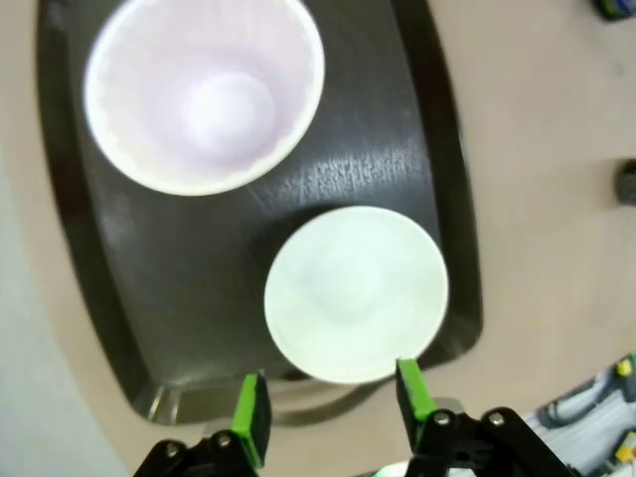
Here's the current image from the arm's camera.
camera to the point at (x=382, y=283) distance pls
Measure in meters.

about 0.213 meters

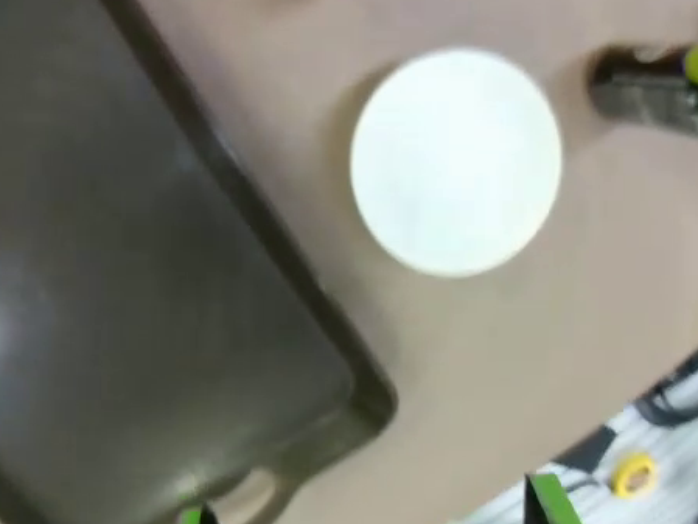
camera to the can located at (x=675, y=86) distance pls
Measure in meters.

about 0.237 meters

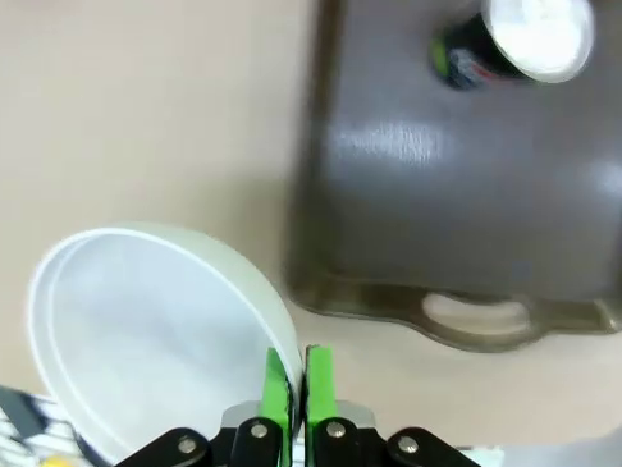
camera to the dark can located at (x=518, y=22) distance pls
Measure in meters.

about 0.171 meters

